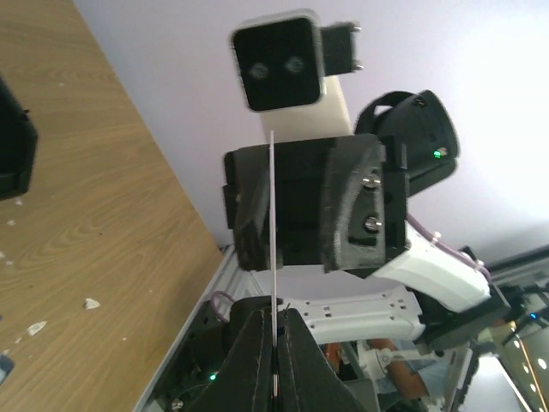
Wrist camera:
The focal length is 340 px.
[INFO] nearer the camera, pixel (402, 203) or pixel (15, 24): Pixel (402, 203)
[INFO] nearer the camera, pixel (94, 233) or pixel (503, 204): Pixel (94, 233)
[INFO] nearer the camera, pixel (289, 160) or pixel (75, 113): Pixel (289, 160)
